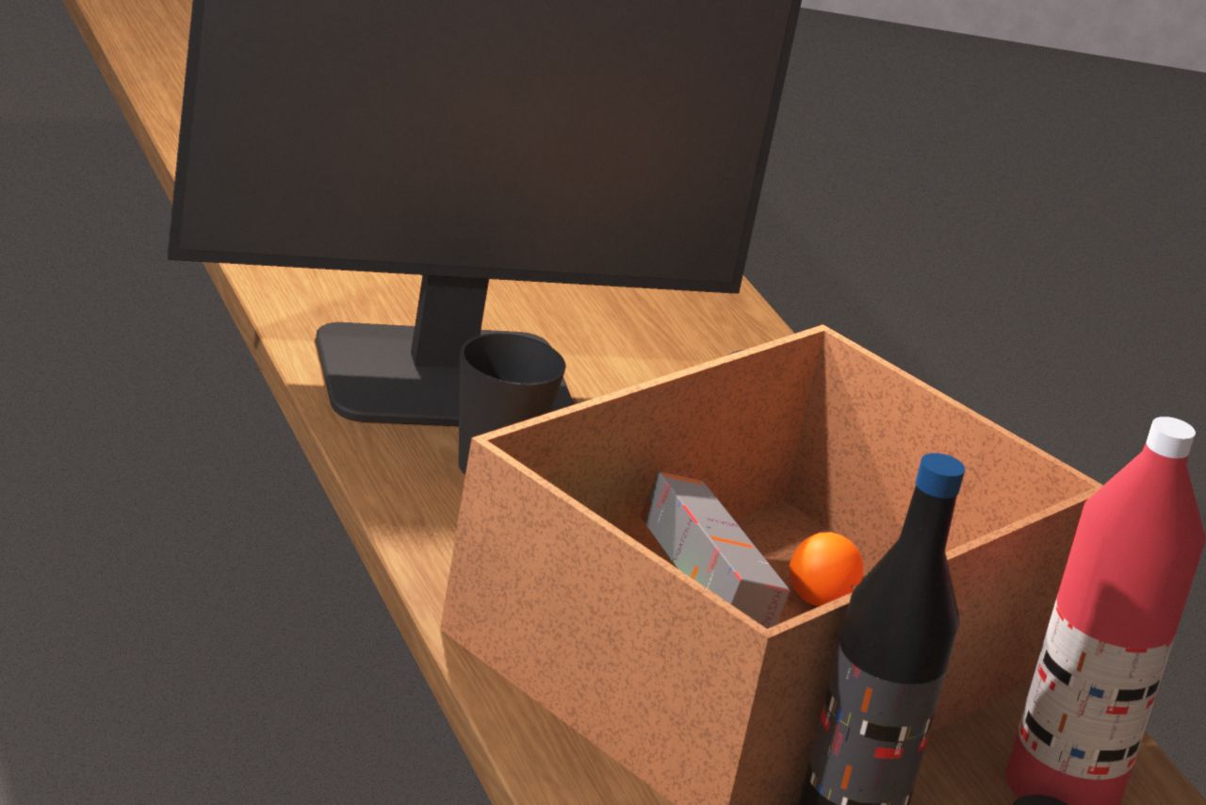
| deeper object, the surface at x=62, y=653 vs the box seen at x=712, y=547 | The surface at x=62, y=653 |
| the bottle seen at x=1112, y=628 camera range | 1.9 metres |
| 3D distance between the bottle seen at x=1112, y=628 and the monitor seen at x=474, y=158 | 0.7 metres |
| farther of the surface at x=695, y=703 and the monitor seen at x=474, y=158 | The monitor seen at x=474, y=158 |
